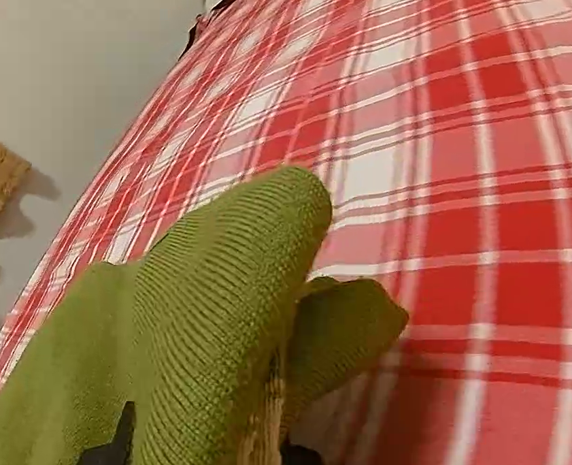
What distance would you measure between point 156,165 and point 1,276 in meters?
1.192

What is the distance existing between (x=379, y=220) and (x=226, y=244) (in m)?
0.151

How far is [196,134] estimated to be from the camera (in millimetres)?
523

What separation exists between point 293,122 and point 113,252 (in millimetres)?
263

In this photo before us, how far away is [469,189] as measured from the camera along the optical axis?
204 mm

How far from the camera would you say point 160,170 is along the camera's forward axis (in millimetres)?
529

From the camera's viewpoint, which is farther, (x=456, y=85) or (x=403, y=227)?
(x=456, y=85)

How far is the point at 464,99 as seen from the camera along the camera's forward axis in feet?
0.819

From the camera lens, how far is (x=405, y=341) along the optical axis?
0.173 metres

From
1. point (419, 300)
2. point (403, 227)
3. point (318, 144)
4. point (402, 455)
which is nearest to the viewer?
point (402, 455)

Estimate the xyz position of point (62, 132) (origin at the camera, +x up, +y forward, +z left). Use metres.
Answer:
(0.472, 1.601, 0.936)

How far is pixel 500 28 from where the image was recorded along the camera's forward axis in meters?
0.273

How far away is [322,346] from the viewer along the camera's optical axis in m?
0.114

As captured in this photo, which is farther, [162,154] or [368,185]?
[162,154]

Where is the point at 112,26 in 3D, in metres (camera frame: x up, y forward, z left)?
(1.117, 1.861, 0.823)

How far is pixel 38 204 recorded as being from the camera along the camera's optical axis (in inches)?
58.06

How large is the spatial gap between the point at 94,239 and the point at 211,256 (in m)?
0.517

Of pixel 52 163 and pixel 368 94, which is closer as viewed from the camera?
pixel 368 94

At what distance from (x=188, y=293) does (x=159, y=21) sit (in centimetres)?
210.0

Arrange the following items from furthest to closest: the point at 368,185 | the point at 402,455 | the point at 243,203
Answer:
the point at 368,185
the point at 402,455
the point at 243,203

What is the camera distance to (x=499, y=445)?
0.118 metres

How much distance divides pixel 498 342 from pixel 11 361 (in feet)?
1.994

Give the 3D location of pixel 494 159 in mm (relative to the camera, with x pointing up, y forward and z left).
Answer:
(43, 206, -114)
